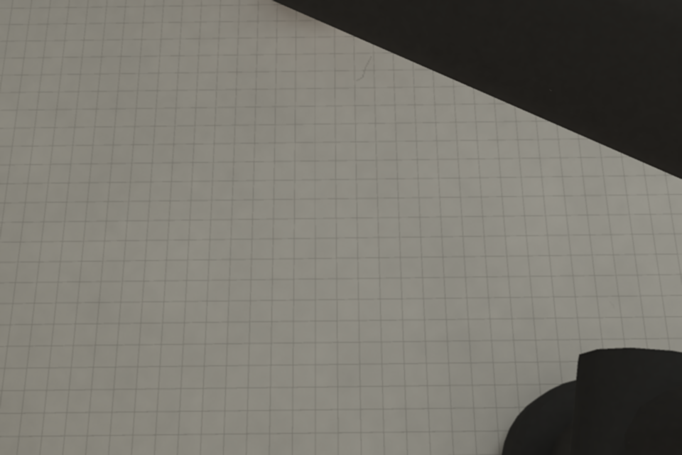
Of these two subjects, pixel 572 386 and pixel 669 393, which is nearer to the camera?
pixel 669 393

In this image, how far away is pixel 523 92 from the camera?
15.4 centimetres

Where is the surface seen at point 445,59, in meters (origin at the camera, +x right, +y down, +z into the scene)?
(0.020, -0.032, 0.160)

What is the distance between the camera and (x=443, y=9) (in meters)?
0.150

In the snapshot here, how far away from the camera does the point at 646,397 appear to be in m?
0.310

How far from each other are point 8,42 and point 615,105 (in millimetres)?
465

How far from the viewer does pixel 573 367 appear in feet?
1.474

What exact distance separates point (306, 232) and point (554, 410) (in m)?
0.167

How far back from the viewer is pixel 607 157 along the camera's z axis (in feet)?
1.608

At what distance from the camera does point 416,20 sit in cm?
15.6

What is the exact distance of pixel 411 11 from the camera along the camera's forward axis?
6.11 inches

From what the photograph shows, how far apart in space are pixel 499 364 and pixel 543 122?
0.490 feet

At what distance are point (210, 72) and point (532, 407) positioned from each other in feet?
0.896

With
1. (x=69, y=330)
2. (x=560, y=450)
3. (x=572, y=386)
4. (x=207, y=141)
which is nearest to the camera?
(x=560, y=450)

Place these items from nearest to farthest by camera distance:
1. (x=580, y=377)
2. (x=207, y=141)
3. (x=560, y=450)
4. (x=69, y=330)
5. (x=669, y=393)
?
(x=669, y=393) < (x=580, y=377) < (x=560, y=450) < (x=69, y=330) < (x=207, y=141)

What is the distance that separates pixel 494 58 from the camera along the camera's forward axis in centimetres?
15.1

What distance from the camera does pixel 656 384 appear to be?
0.310 m

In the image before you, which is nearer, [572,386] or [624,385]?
[624,385]

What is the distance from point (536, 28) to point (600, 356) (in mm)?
216

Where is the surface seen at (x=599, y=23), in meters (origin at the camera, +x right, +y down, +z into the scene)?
(0.042, -0.033, 0.136)

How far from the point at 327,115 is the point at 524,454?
0.739 feet

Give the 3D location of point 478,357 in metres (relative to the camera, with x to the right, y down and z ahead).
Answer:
(0.075, 0.070, 0.451)

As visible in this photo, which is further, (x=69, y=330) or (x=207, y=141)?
(x=207, y=141)
